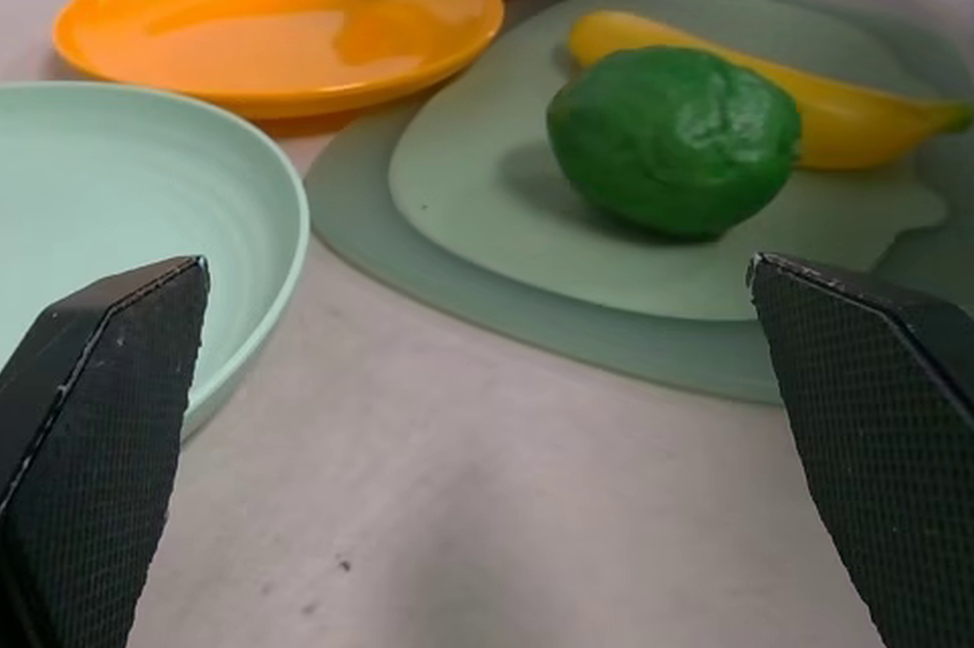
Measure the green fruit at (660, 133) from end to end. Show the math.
Actual size: about 6.6 cm
Edges: (560, 91), (783, 186)
Apparent size = sqrt((783 - 560)^2 + (186 - 91)^2) = 242 px
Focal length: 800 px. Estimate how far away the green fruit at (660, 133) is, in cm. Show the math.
Depth = focal length * actual size / apparent size = 800 * 6.6 / 242 = 21.8 cm
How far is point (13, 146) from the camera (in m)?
0.269
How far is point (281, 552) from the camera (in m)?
0.153
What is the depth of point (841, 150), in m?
0.256
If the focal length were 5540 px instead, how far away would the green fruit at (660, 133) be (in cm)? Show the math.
Depth = focal length * actual size / apparent size = 5540 * 6.6 / 242 = 151.1 cm
